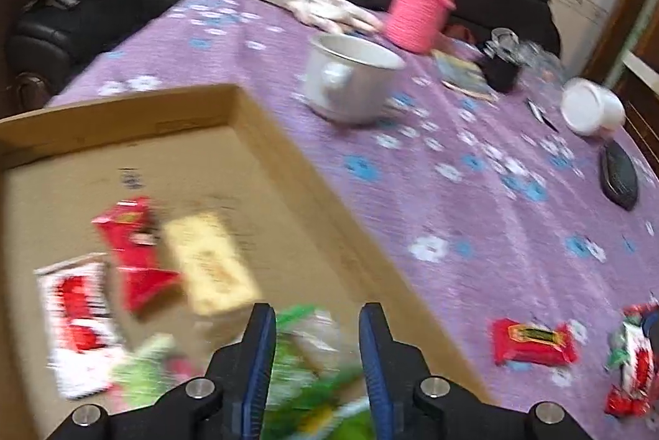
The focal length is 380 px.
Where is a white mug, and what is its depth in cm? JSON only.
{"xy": [349, 71], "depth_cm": 29.2}
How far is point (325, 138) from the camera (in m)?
0.325
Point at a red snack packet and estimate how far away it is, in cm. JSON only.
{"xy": [515, 341], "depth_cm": 21.7}
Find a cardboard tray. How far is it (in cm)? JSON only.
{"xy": [201, 147], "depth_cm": 28.1}
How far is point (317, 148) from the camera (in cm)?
31.5
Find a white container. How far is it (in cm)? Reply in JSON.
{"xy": [591, 108], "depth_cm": 46.9}
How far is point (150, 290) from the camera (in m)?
0.175
